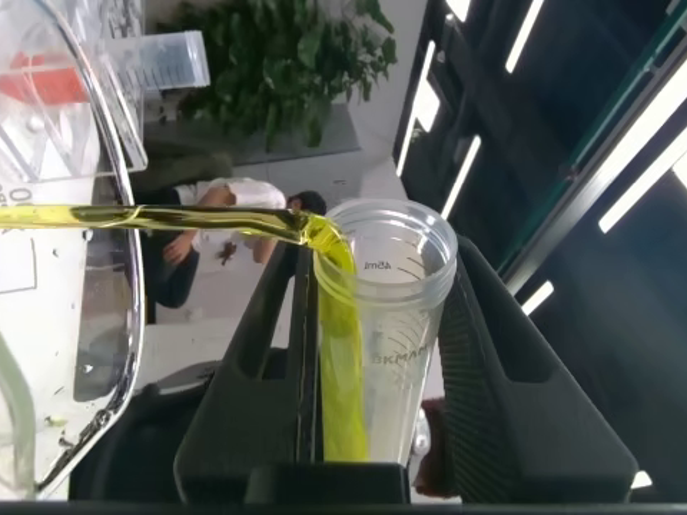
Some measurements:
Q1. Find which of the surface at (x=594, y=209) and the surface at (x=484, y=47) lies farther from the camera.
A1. The surface at (x=484, y=47)

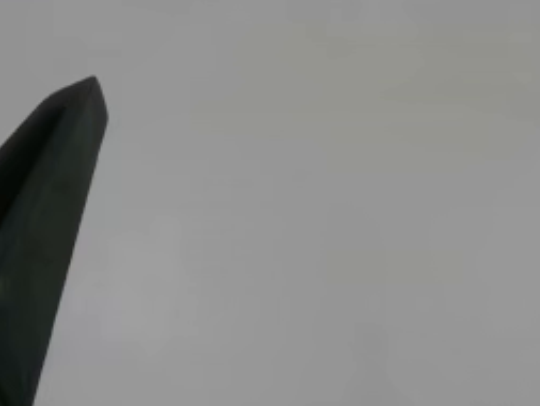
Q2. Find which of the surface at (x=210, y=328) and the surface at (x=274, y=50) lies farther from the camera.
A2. The surface at (x=274, y=50)

